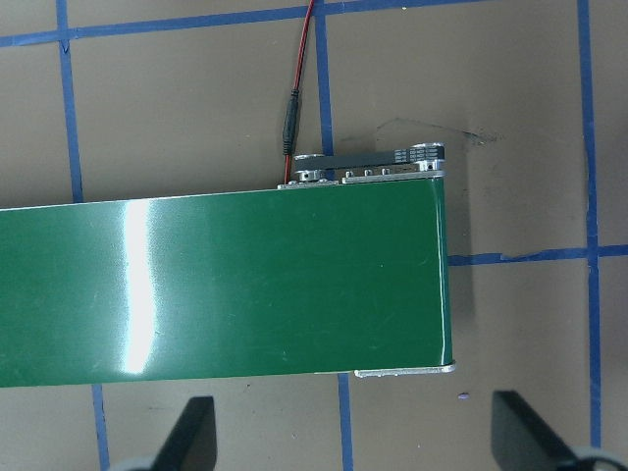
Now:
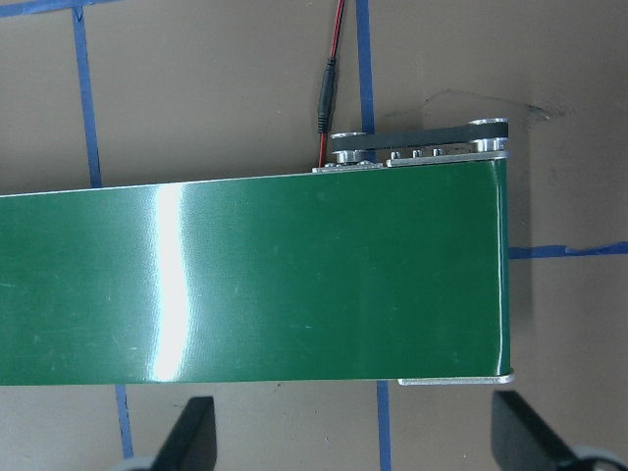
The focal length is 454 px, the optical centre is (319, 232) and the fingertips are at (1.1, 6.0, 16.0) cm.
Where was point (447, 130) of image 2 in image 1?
[394, 152]
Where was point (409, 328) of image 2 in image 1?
[364, 324]
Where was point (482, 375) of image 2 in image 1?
[428, 365]
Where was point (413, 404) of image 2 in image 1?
[371, 399]
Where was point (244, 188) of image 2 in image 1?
[214, 203]
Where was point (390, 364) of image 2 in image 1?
[347, 357]
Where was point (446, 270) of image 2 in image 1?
[395, 273]
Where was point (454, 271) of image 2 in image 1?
[402, 274]
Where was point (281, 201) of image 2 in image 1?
[247, 214]
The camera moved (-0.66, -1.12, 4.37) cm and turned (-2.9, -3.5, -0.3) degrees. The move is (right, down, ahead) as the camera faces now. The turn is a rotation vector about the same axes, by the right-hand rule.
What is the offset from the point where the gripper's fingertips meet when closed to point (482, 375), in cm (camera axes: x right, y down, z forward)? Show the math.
Match in image 1: (428, 365)
Lens distortion: small
With the camera's turn undone = (428, 365) rotated by (2.9, 3.5, 0.3) degrees = (455, 343)
Shift in y = 343 - 375 = -32 px
Pixels from centre = 343 - 232 = 111 px
Depth = (focal length × move down - pixels from centre × move ahead) / shift = (454 × (-1.12) - 111 × 4.37) / (-32) = (-508.48 - 485.07) / (-32) = -993.55 / (-32) = 31.0 cm
Right of the camera = (x - centre x) × depth / focal length = (482 - 319) × 31.0 / 454 = 11.1 cm
Down from the camera = (y - centre y) × depth / focal length = (375 - 232) × 31.0 / 454 = 9.8 cm
From the fingertips = (right, down, depth) - fingertips = (11.1, 9.8, 31.0) - (1.1, 6.0, 16.0) = (10.0, 3.8, 15.0) cm
Is that point where the fingertips would close? no
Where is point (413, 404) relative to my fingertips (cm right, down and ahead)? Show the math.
Match in image 1: (371, 399)
Lens distortion: small
With the camera's turn undone = (371, 399) rotated by (2.9, 3.5, 0.3) degrees = (397, 375)
Shift in y = 375 - 404 = -29 px
Pixels from centre = 375 - 232 = 143 px
Depth = (focal length × move down - pixels from centre × move ahead) / shift = (454 × (-1.12) - 143 × 4.37) / (-29) = (-508.48 - 624.91) / (-29) = -1133.39 / (-29) = 39.1 cm
Right of the camera = (x - centre x) × depth / focal length = (413 - 319) × 39.1 / 454 = 8.1 cm
Down from the camera = (y - centre y) × depth / focal length = (404 - 232) × 39.1 / 454 = 14.8 cm
From the fingertips = (right, down, depth) - fingertips = (8.1, 14.8, 39.1) - (1.1, 6.0, 16.0) = (7.0, 8.8, 23.1) cm
Is that point where the fingertips would close? no
